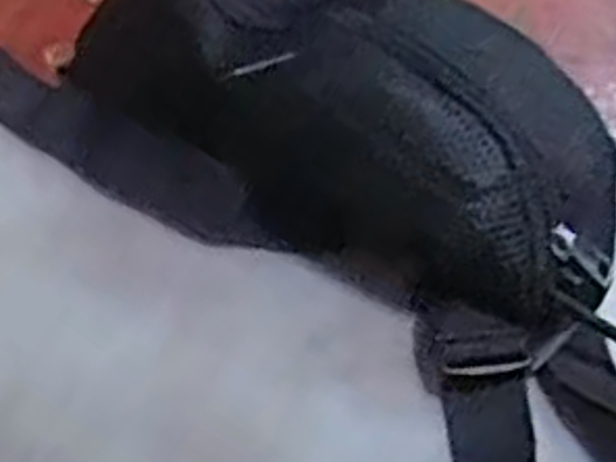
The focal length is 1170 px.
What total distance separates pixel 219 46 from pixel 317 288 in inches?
4.47

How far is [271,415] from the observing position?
48.0 cm

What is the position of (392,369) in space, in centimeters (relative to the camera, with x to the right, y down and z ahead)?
(3.4, 5.7, 48.9)

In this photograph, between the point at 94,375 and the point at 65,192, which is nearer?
the point at 94,375

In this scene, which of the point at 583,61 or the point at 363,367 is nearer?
the point at 363,367

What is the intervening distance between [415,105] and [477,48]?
0.175ft

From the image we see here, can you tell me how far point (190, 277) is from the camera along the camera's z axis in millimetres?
523

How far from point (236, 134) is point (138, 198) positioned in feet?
0.247

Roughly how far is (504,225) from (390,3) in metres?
0.122

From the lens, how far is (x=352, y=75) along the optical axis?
494 mm

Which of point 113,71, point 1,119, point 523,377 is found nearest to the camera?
point 523,377

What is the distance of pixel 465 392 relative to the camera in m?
0.478

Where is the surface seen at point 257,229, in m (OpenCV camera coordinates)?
(-0.024, 0.000, 0.542)

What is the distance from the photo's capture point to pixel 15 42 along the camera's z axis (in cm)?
65.8

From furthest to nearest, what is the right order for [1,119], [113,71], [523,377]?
1. [1,119]
2. [113,71]
3. [523,377]

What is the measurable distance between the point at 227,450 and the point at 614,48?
30.9 centimetres

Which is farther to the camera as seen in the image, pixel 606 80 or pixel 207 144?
pixel 606 80

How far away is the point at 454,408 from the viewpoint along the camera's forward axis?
477mm

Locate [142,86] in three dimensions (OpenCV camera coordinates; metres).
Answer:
(-0.075, -0.066, 0.532)

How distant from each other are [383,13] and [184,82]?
0.092 m

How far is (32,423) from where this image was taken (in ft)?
1.540

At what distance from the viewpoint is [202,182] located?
0.548m

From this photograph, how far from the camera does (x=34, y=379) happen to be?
1.583 feet
